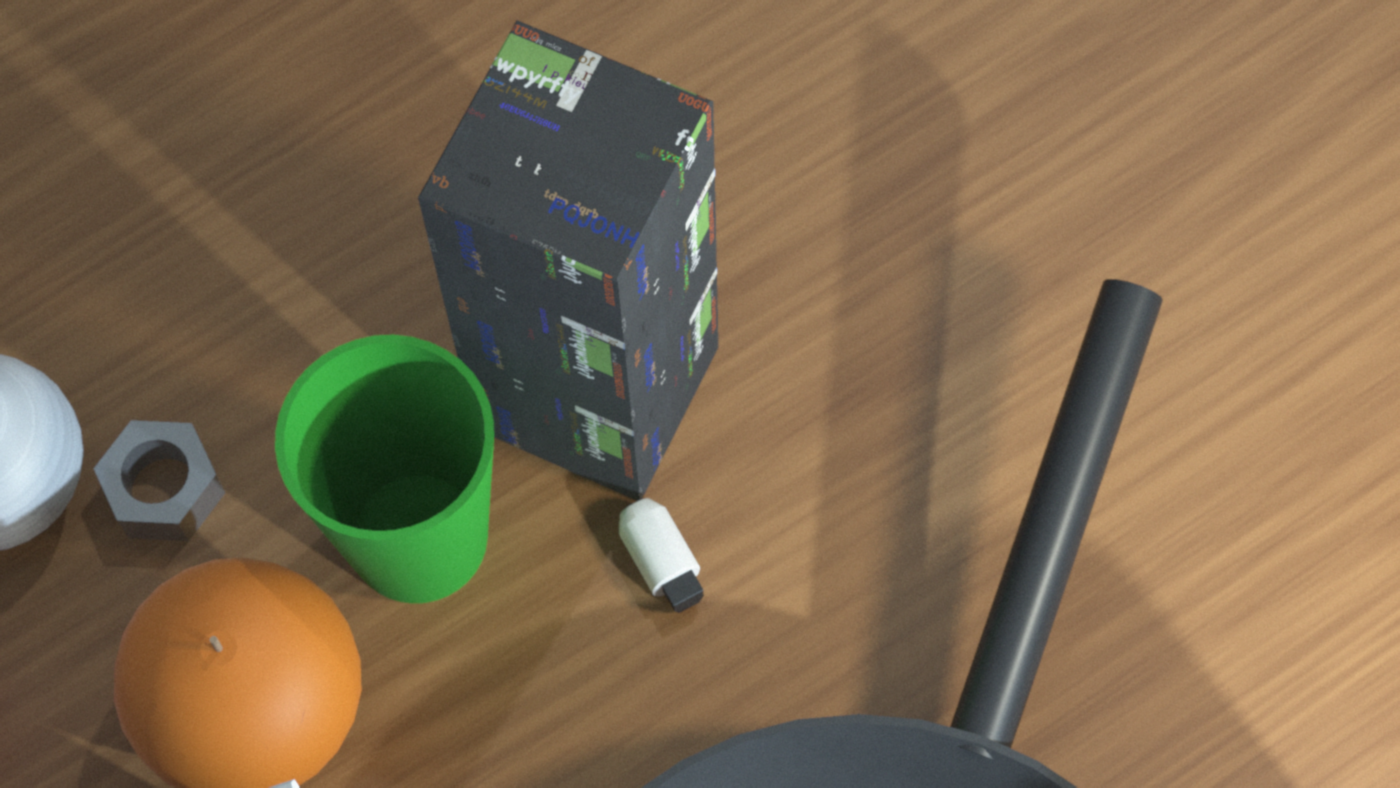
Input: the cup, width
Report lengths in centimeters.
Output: 7.0 cm
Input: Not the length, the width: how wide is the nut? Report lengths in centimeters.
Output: 3.8 cm
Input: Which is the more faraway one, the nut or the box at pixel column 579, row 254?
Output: The nut
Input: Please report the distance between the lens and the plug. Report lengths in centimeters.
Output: 101.7 cm
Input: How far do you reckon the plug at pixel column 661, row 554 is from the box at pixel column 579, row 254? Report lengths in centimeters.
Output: 18.8 cm
